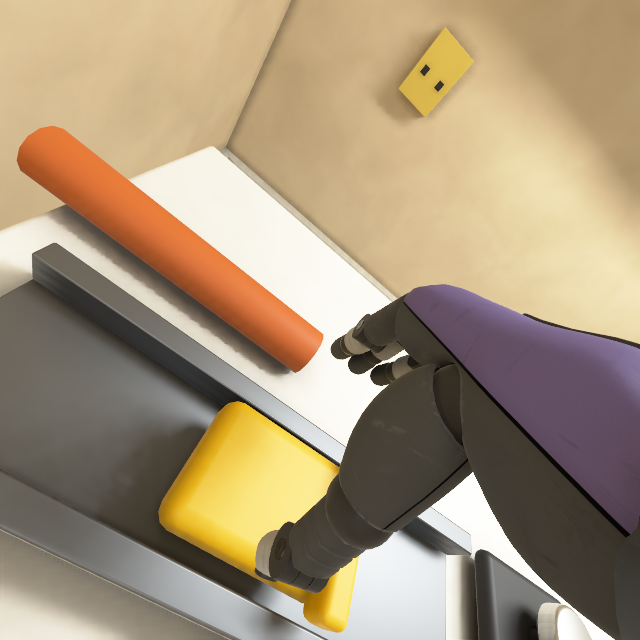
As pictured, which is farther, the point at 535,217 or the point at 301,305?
the point at 535,217

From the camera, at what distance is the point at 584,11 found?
1.061 metres

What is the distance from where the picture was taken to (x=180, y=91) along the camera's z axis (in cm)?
105.8

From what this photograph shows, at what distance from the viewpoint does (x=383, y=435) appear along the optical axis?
81 millimetres

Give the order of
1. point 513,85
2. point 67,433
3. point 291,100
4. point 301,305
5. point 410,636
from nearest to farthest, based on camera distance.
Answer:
point 67,433, point 410,636, point 301,305, point 513,85, point 291,100

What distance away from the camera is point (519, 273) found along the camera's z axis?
1.671 m

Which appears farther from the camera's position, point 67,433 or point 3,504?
point 67,433

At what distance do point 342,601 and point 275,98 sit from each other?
1.801 m

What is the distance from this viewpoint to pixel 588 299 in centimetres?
164.9

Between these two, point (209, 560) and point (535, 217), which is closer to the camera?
point (209, 560)

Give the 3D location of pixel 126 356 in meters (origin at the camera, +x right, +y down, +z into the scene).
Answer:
(-0.159, 0.030, 0.258)

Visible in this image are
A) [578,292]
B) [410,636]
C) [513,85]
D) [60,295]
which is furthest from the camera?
[578,292]

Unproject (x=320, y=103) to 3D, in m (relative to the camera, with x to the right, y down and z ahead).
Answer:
(0.002, -0.999, 1.454)

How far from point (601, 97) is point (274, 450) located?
1.708 meters

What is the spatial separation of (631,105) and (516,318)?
5.698ft

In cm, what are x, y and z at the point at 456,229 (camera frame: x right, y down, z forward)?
(70.4, -46.7, 162.5)

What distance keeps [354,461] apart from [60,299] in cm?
27.7

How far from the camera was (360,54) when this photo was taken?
1.303 meters

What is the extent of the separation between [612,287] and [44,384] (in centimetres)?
215.2

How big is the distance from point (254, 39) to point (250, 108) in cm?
34.3

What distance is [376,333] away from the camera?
0.153 metres

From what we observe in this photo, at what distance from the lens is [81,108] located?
2.544 ft

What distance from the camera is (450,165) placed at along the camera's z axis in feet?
4.775
